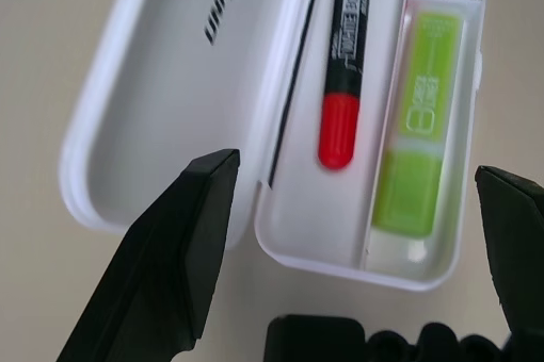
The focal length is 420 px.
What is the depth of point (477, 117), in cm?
20.0
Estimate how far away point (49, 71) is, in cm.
23.1
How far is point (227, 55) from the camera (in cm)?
17.0
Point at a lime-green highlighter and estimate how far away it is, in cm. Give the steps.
Position in the image: (406, 199)
Endpoints: (393, 120), (447, 128)
Size in pixels = √((447 − 393)² + (128 − 120)²) = 55 px
Real size ≈ 2.4 cm
Depth = focal length × real size / size in pixels = 420 × 2.4 / 55 = 18.3 cm
